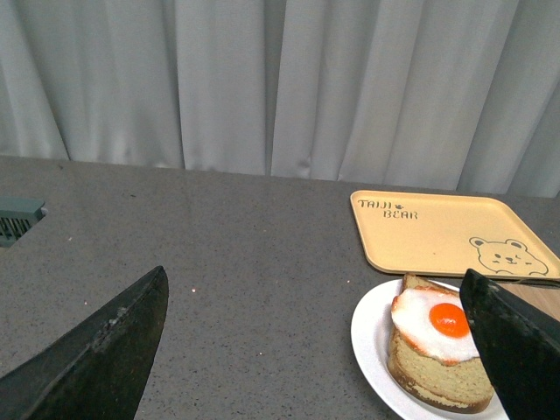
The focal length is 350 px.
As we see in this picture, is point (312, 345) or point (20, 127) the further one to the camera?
point (20, 127)

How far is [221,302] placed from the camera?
44.5 centimetres

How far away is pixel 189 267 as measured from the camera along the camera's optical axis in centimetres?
49.7

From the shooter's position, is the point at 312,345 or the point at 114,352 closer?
the point at 114,352

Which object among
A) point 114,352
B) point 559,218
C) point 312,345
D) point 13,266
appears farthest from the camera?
point 559,218

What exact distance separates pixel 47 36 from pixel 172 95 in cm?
23.6

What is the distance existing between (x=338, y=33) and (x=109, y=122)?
1.595 feet

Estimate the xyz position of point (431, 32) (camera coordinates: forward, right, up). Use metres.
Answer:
(0.580, 0.255, 0.306)

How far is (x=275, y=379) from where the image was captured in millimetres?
361

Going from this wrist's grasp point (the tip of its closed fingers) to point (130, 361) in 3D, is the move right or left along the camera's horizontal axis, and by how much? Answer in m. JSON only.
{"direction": "left", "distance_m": 0.043}

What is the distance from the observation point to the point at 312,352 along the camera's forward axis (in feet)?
1.28

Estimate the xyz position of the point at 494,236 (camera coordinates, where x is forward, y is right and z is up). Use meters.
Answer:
(0.608, 0.377, -0.038)

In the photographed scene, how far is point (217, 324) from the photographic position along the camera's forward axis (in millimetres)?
415

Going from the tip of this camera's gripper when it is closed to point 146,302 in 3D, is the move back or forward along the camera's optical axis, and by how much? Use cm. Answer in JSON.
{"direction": "back", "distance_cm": 1.8}

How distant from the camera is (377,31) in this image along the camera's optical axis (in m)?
0.57

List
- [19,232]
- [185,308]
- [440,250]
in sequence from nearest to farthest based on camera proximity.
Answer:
[185,308], [440,250], [19,232]

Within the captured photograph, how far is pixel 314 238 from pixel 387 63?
325 mm

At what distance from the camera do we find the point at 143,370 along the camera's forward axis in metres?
0.09

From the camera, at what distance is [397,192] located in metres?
0.70

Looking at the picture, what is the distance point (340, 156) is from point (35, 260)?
55.6 cm

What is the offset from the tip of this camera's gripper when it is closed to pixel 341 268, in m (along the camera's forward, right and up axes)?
(0.413, 0.082, -0.057)

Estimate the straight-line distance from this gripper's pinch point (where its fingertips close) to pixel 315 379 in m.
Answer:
0.30

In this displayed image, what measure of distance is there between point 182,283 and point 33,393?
1.398 feet

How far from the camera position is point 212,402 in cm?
33.6

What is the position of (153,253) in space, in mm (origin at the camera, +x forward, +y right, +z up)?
(519, -188, -57)

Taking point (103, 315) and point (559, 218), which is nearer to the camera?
point (103, 315)

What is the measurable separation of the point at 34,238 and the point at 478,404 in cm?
61.9
